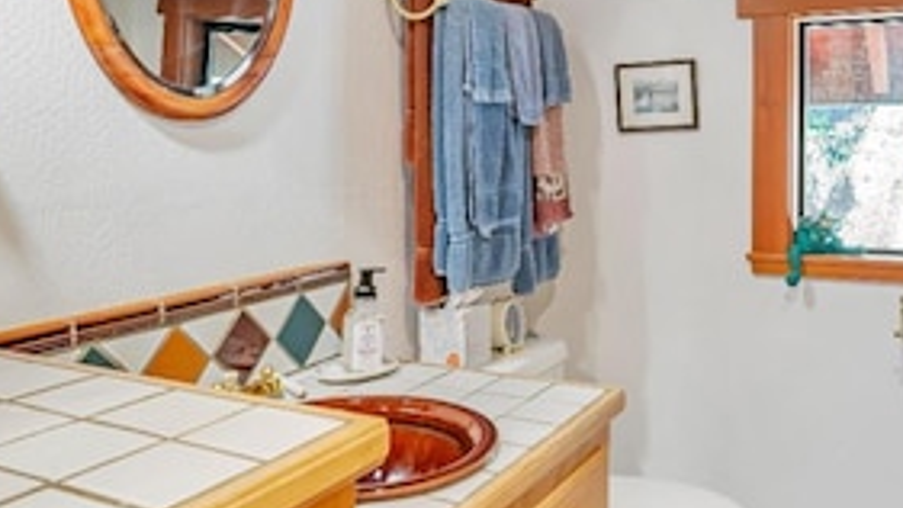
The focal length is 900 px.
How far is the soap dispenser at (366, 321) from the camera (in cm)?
158.8
